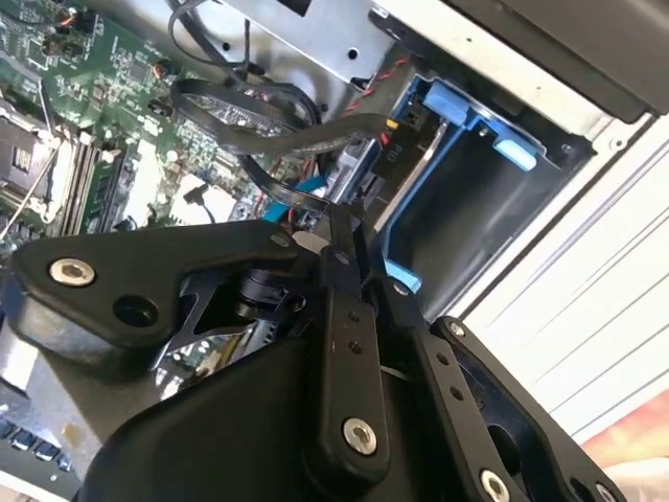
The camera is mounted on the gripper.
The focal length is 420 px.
which is nearer, the point at <292, 377> or the point at <609, 357>
the point at <292, 377>

Find out if the point at <35, 276> is farther than 0.2 m from the camera
Return a boolean.
false

what depth is the point at <471, 204> at
0.231 m

closer to camera: the point at <586, 407> or the point at <346, 325>?
the point at <346, 325>

How far back from the lens is the point at <442, 333>?
0.113 m

